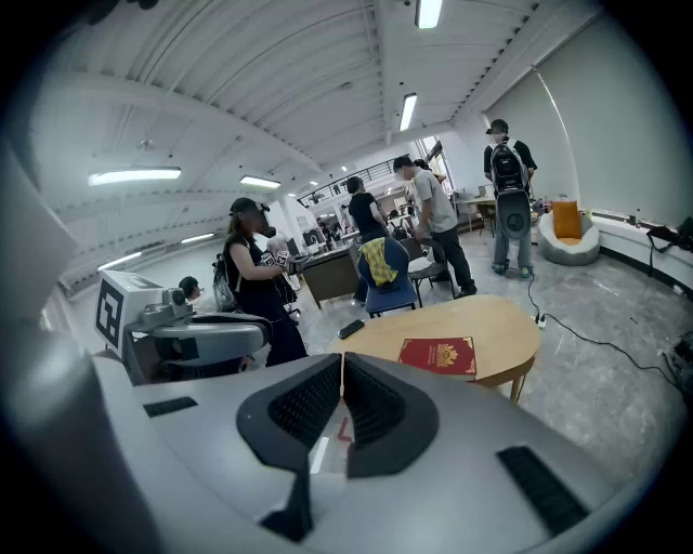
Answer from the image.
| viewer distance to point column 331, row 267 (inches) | 92 |
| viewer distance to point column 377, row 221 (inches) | 71 |
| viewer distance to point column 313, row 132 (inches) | 96 |
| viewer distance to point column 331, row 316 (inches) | 90 |
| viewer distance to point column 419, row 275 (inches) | 57 |
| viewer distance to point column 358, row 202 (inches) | 70 |
